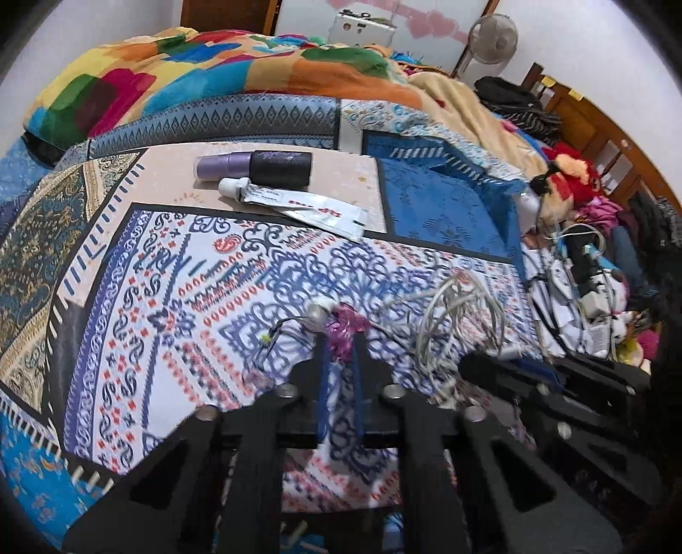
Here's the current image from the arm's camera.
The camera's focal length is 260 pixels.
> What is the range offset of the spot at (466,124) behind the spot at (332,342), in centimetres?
It's 24.0 cm farther away.
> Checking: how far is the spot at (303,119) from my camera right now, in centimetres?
About 24.9 cm from the camera.
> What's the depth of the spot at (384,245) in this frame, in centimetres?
Somewhere near 16.7 cm.
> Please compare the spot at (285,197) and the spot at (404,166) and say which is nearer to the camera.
Should be the spot at (285,197).
